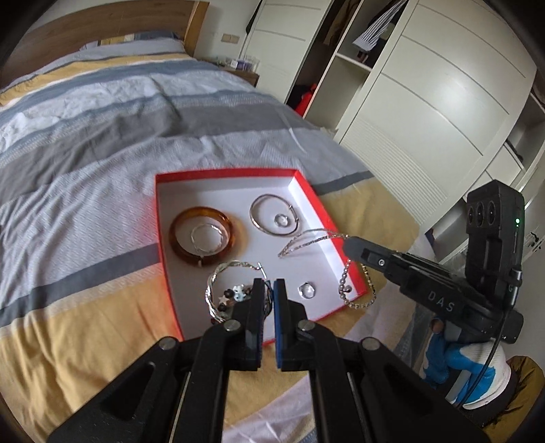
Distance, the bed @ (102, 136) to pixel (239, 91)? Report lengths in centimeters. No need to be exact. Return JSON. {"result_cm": 45}
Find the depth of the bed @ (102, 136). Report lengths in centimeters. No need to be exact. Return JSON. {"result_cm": 26}
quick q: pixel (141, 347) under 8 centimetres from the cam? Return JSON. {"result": false}
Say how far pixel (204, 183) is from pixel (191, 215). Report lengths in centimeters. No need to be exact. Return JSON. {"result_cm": 5}
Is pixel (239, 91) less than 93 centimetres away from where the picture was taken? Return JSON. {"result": true}
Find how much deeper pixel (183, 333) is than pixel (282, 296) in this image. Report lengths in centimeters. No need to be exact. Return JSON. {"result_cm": 6}
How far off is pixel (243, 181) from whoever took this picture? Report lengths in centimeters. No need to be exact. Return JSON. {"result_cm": 28}
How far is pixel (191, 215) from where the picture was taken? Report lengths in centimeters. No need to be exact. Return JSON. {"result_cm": 24}
